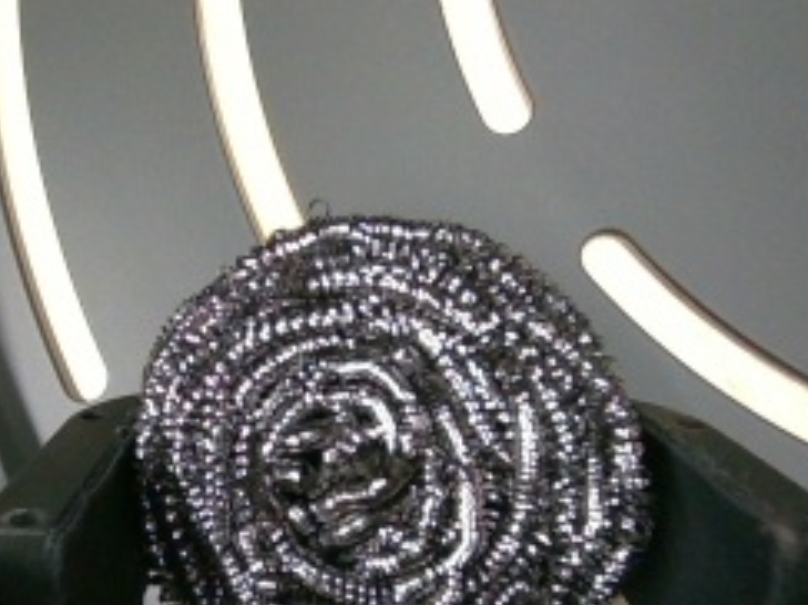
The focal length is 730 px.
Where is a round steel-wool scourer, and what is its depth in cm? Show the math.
Pixel: (390, 433)
Edge pixels: (163, 583), (598, 346)
Span in the image = √((598 − 163)² + (583 − 346)²) = 495 px
True span ≈ 4.8 cm
Depth = focal length × true span ÷ span in the image = 730 × 4.8 ÷ 495 = 7.1 cm
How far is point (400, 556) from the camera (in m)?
0.063
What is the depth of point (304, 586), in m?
0.065
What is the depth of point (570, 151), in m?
0.113
